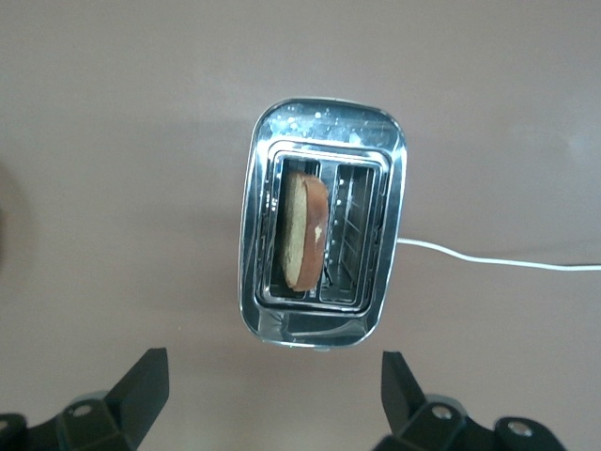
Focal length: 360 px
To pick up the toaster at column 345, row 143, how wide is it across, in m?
My estimate is 0.155 m.

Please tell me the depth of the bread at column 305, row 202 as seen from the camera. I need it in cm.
Somewhere near 31.0 cm.

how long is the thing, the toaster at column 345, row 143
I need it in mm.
Around 249 mm, longest side.

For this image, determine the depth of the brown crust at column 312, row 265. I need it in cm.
31.2 cm or so.

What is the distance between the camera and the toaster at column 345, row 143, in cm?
The camera is 34.2 cm from the toaster at column 345, row 143.

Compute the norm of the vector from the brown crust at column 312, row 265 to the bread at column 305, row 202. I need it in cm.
It comes to 5.4 cm.

